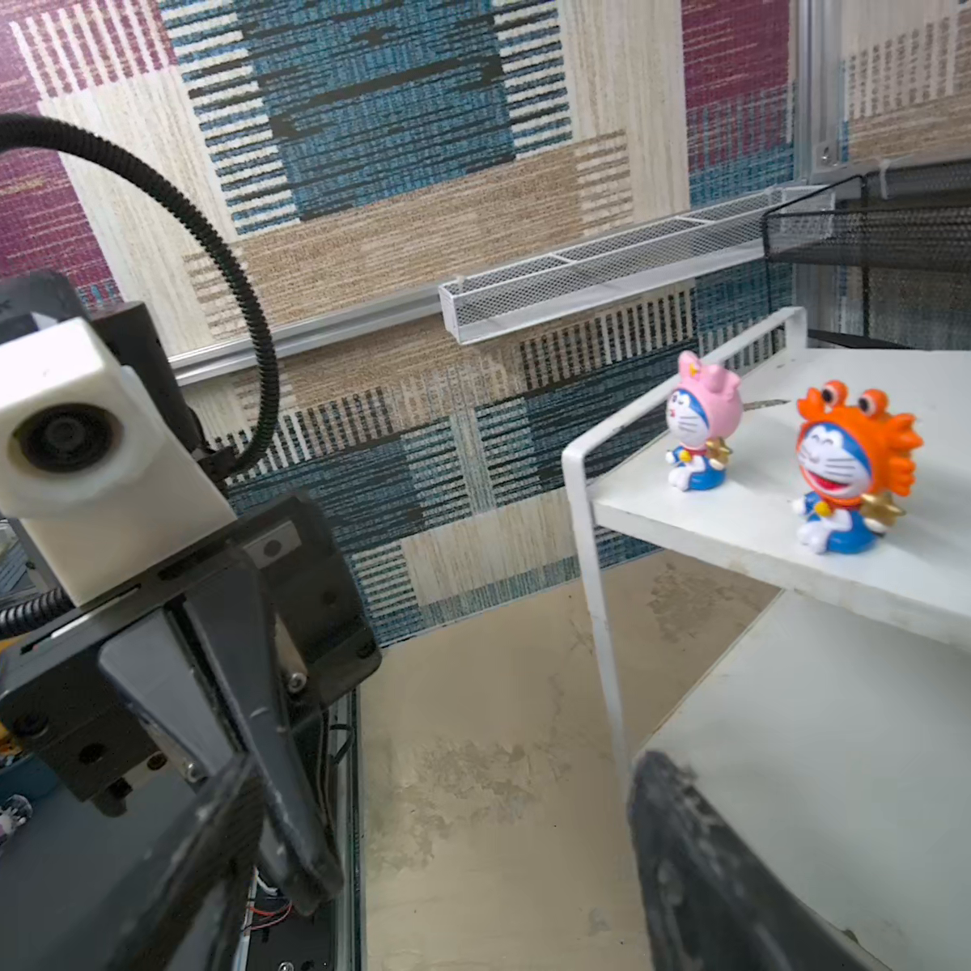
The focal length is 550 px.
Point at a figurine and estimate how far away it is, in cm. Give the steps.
Location: (854, 439)
Opposite edges: (854, 553), (861, 394)
Size in pixels = sqrt((861 - 854)^2 + (553 - 394)^2) = 159 px
Physical size: about 4.7 cm
Distance from the camera = focal length * physical size / size in pixels = 550 * 4.7 / 159 = 16.3 cm
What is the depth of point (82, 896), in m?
0.53
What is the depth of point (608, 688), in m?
0.29
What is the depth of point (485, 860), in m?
0.46
